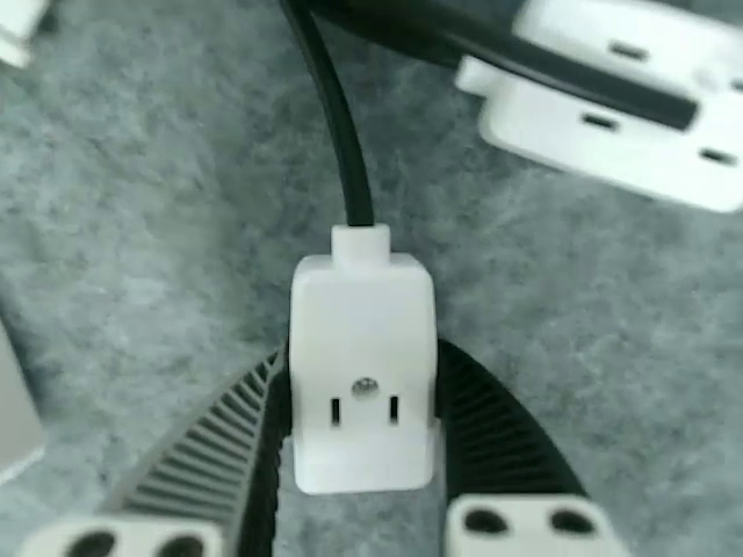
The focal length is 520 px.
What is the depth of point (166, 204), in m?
0.116
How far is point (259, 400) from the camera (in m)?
0.100
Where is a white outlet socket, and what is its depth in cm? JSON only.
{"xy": [361, 371], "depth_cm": 10.3}
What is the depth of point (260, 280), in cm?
12.0
